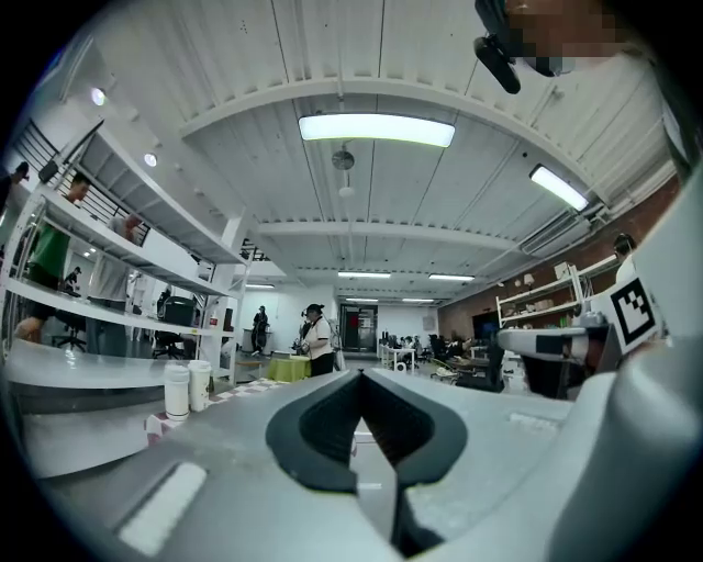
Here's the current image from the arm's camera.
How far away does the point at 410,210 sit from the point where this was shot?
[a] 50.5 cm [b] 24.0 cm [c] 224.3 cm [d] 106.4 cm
c
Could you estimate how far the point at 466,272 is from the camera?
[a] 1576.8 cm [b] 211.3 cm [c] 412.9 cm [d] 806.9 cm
c
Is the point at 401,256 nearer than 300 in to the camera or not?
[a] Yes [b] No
a
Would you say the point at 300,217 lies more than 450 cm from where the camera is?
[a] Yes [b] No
b
